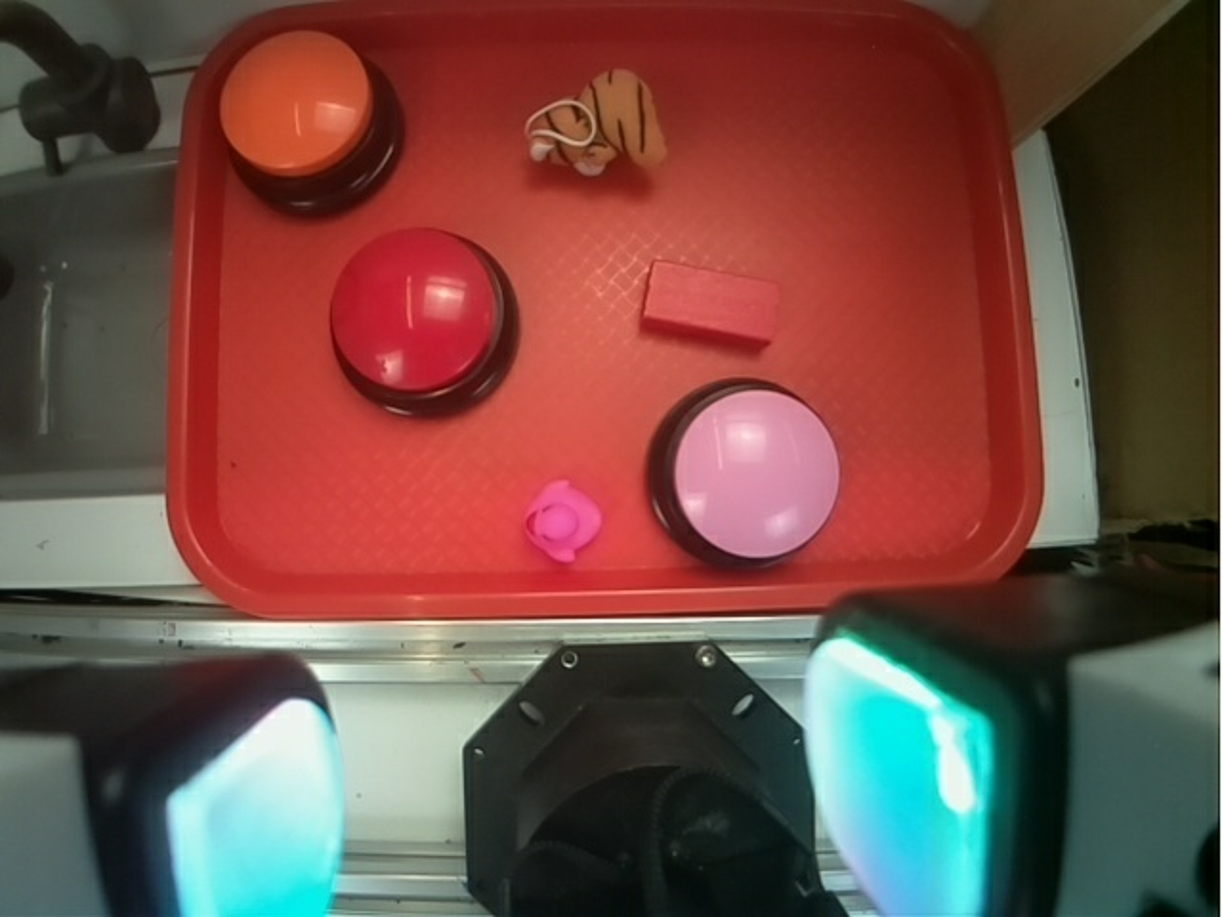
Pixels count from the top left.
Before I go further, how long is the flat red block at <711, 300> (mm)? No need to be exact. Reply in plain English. Maybe 60 millimeters.
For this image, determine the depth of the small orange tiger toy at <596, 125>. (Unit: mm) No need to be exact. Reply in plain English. Maybe 262 millimeters.
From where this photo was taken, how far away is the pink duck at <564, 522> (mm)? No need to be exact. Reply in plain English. It's about 277 millimeters away.
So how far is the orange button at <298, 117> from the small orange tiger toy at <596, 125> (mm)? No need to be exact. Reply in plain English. About 130 millimeters.
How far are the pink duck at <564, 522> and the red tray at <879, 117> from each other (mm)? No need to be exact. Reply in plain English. Estimated: 255 millimeters.
